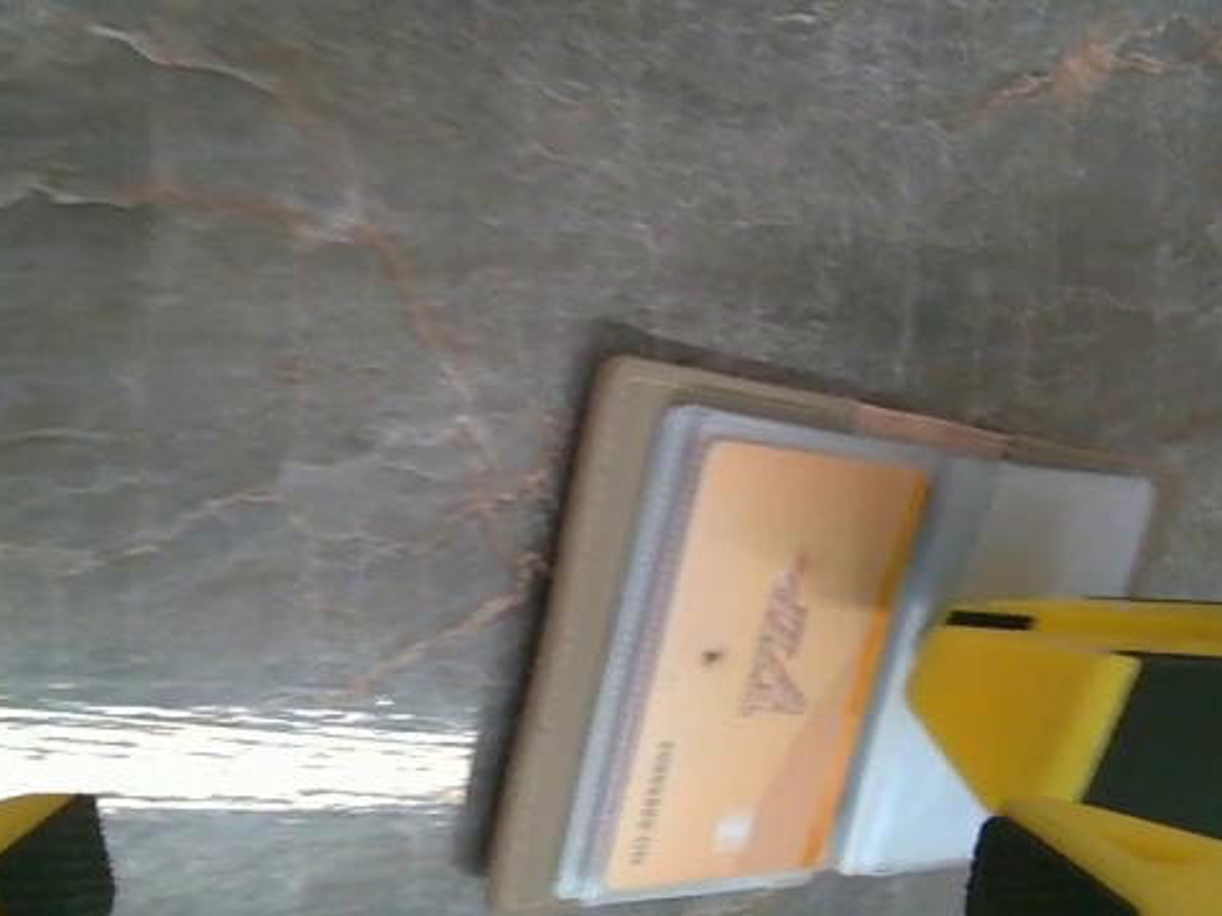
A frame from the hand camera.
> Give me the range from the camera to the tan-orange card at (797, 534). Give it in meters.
0.183 meters
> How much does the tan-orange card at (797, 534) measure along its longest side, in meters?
0.086 meters
